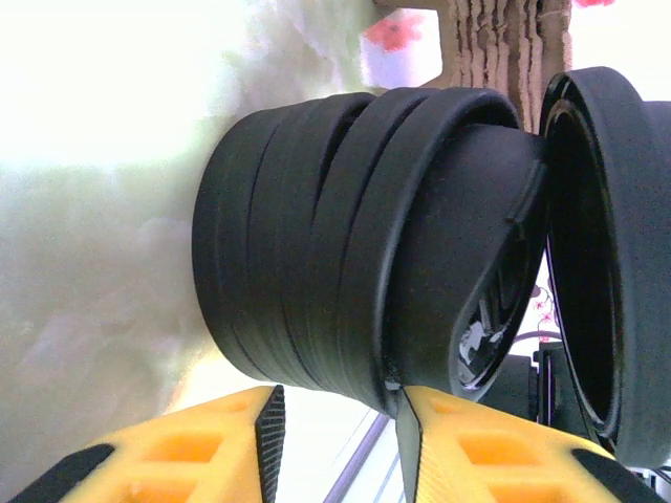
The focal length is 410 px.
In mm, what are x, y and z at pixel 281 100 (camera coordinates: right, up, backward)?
(-18, 50, -136)

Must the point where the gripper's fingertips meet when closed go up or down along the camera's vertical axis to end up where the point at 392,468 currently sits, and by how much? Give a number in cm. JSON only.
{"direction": "down", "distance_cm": 9.4}

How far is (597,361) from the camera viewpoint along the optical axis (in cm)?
11.2

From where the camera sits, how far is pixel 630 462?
7.7 centimetres

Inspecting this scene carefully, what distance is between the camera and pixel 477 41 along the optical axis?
18.9 centimetres

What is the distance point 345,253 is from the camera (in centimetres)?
8.2

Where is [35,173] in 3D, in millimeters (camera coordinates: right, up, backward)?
(-52, 13, -70)

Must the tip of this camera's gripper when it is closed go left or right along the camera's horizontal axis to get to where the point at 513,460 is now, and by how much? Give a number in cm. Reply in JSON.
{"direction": "right", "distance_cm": 2.9}

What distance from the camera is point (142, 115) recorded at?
3.50 inches

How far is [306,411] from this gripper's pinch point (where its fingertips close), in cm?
6.5

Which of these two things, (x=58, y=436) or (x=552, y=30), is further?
(x=552, y=30)

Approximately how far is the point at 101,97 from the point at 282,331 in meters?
0.06

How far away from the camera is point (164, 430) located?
0.07m

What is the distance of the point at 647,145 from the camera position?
6.9cm

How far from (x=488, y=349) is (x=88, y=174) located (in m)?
0.11

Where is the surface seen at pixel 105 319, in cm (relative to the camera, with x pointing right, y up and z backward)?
(-4.6, -1.4, -8.2)

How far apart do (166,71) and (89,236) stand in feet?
0.14

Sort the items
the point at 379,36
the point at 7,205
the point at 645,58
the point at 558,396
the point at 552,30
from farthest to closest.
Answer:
the point at 645,58 > the point at 558,396 > the point at 379,36 > the point at 552,30 > the point at 7,205

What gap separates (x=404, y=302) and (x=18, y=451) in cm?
7.2

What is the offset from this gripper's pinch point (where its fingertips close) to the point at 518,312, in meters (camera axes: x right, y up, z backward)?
(0.055, 0.011, -0.032)

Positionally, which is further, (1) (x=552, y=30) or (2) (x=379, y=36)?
(2) (x=379, y=36)

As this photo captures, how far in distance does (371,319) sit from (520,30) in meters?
0.17

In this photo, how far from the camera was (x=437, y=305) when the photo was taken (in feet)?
0.27

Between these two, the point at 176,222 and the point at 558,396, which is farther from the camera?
the point at 558,396

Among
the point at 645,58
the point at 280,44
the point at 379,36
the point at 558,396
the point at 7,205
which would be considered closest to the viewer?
the point at 7,205

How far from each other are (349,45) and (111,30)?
12.3cm

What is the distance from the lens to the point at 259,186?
95 millimetres
